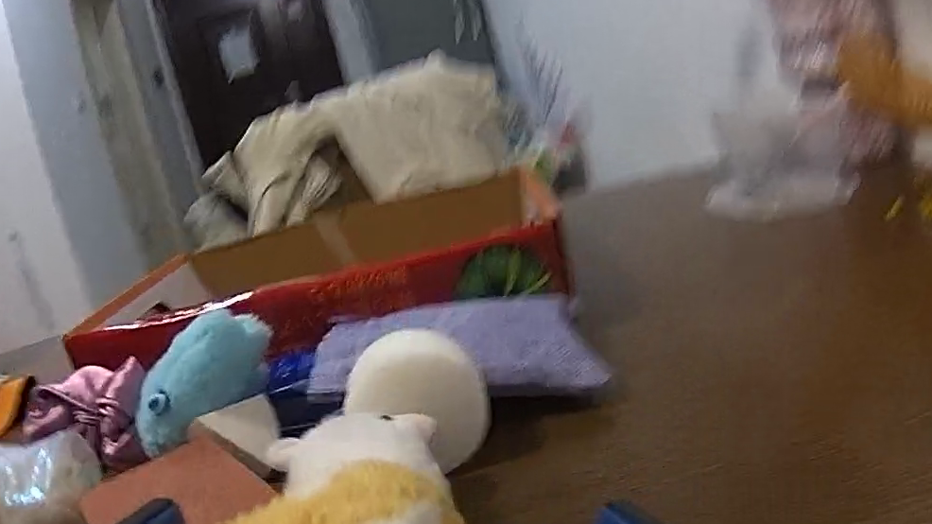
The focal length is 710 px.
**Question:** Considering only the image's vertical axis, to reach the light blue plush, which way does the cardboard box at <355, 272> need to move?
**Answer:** Down.

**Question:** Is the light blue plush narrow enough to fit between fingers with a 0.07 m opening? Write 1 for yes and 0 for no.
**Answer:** 1

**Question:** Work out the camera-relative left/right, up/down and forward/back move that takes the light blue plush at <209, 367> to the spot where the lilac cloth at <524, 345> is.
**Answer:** Right 0.148 m, up 0.010 m, back 0.003 m.

